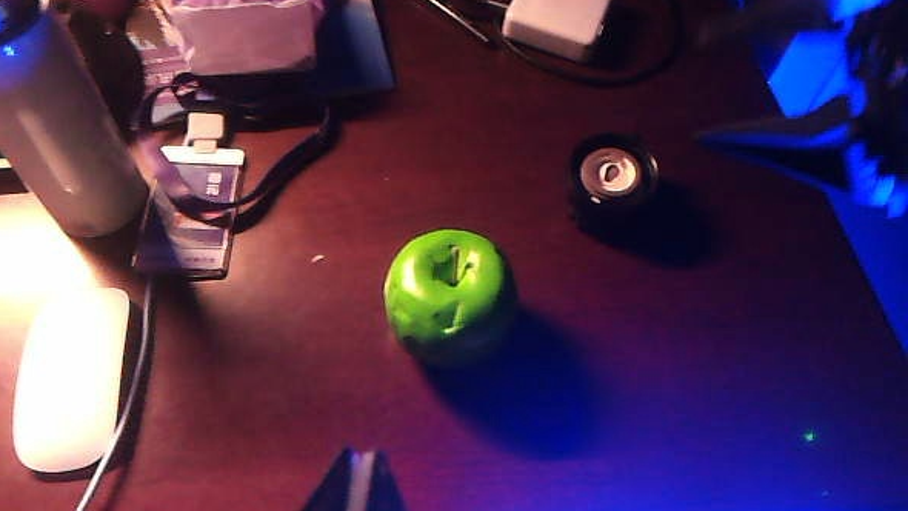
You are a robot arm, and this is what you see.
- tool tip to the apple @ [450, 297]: 12 inches
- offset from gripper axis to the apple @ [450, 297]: right: 1 inch and down: 7 inches
